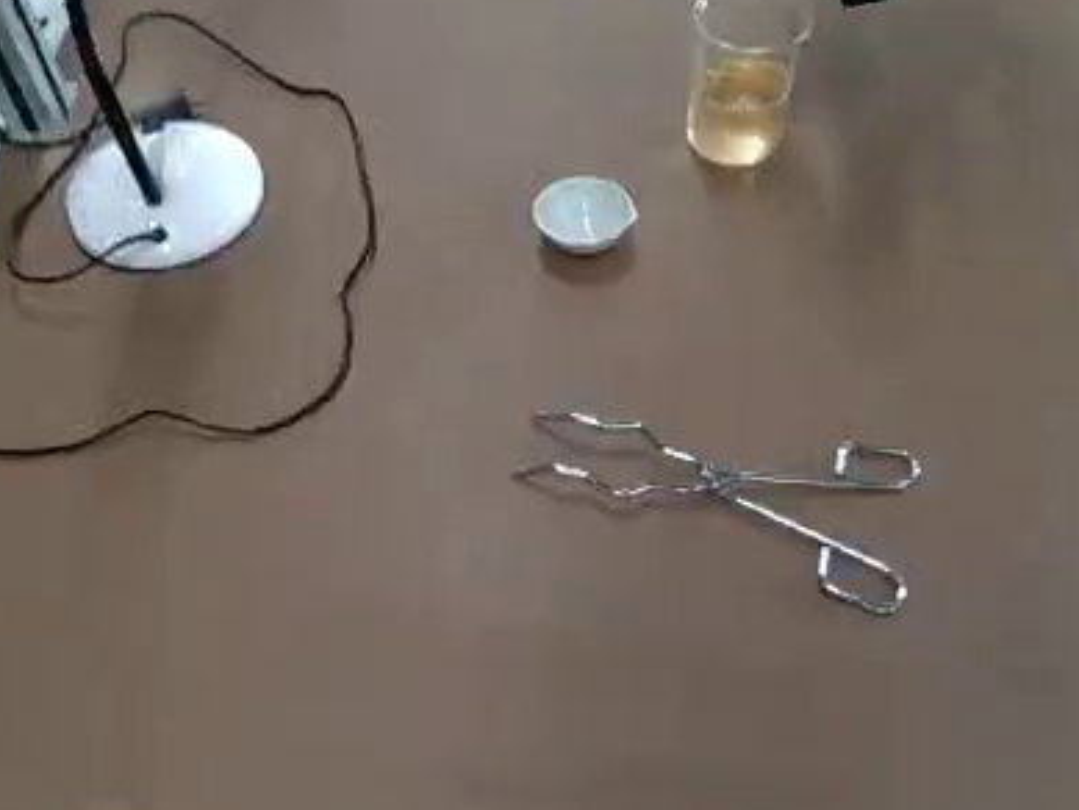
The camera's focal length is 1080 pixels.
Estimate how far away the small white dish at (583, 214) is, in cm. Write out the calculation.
Actual size ~ 6.8 cm
Opposite edges: (533, 214), (636, 214)
Size in the image = 636 - 533 = 103 px
Distance from the camera = focal length * actual size / size in the image = 1080 * 6.8 / 103 = 71.3 cm
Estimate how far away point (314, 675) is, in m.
0.575
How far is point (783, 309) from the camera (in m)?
0.699
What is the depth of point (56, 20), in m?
0.861
